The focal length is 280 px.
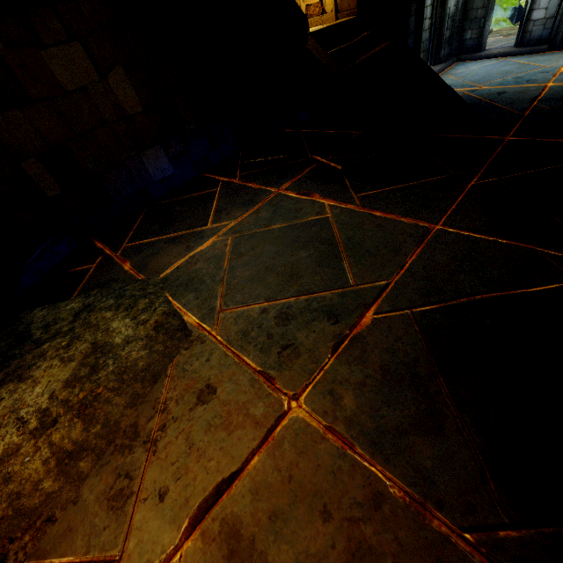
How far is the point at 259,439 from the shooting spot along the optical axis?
2182 mm

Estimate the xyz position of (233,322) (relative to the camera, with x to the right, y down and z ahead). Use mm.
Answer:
(-529, 451, 3104)

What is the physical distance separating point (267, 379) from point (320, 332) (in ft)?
2.19

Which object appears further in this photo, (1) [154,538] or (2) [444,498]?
(1) [154,538]

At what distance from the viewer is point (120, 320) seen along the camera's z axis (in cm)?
338

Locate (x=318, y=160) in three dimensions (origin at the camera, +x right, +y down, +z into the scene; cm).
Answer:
(71, -236, 549)

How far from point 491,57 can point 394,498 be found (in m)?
11.3

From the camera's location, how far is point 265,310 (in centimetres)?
313

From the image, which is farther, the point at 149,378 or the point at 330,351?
the point at 149,378

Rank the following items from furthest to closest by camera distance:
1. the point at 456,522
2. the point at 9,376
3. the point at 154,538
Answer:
the point at 9,376
the point at 154,538
the point at 456,522

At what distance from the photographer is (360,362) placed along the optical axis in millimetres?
2441

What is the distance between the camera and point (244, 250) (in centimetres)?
403

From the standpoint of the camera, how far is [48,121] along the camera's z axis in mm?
4566

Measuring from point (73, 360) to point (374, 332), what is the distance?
123 inches

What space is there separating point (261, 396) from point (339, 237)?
226 cm

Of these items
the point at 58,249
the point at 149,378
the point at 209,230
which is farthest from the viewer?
the point at 58,249

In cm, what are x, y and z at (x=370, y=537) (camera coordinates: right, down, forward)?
(53, 151, 166)

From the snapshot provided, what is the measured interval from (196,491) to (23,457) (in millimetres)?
1586

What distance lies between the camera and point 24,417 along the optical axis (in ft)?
8.54

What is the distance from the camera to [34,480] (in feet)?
7.38

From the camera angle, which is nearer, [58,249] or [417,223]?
[417,223]

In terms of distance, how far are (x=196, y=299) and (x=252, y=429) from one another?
5.88 ft

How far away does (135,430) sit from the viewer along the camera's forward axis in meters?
2.46
